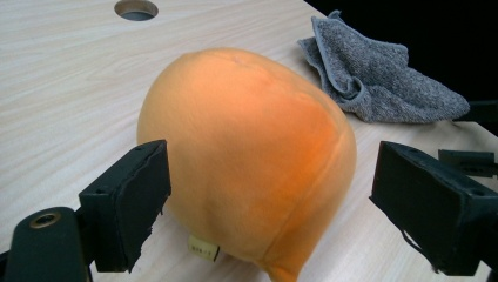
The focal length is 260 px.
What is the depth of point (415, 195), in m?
0.08
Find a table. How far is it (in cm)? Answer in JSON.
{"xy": [58, 88], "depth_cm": 22.2}
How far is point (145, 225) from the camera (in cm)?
7.8
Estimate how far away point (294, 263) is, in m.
0.13
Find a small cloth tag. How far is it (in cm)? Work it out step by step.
Pixel: (202, 249)
Edge pixels: (188, 243), (218, 255)
Size in pixels = √((218 - 188)² + (255 - 243)²) = 32 px
Actual size ≈ 1.7 cm
Depth = focal length × actual size / size in pixels = 260 × 1.7 / 32 = 13.8 cm
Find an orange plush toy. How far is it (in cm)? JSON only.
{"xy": [247, 159], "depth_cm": 12.3}
